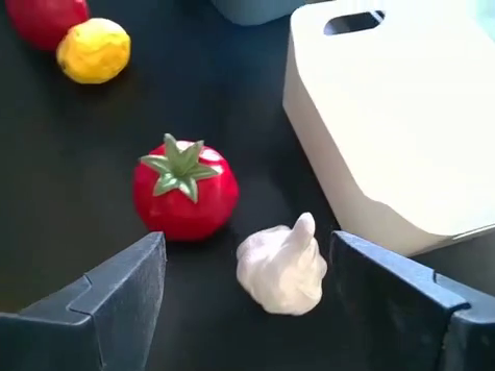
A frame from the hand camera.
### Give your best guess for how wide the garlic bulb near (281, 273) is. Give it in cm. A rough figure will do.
5 centimetres.

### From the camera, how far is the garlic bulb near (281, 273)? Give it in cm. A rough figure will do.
20 centimetres.

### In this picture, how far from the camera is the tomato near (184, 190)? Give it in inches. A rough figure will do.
8 inches.

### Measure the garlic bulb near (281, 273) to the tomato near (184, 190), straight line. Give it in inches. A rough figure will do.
3 inches.

